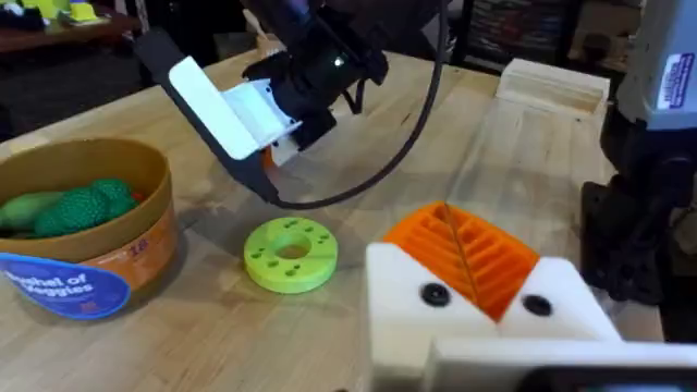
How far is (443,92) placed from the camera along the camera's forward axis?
0.805m

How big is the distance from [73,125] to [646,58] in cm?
70.0

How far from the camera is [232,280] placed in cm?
36.8

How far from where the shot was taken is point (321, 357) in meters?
0.314

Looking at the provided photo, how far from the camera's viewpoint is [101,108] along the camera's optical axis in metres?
0.626

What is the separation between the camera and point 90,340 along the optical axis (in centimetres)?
31.0

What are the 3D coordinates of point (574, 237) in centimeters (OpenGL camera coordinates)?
(26.8, -4.4, -46.4)

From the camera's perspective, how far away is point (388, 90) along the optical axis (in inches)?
30.64

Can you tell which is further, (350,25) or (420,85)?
(420,85)

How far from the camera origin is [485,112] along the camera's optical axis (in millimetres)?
736

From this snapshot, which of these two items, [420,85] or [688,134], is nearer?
[688,134]

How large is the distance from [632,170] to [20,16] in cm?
159.6

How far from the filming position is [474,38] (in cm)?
176.3

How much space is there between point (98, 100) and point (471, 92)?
258.4 cm

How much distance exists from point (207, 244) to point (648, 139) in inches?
16.86

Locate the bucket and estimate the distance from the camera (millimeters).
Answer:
(99,273), 289 millimeters

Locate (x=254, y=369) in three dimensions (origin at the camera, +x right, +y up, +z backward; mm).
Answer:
(-69, -129, -301)

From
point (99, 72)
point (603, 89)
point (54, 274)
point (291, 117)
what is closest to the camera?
point (54, 274)
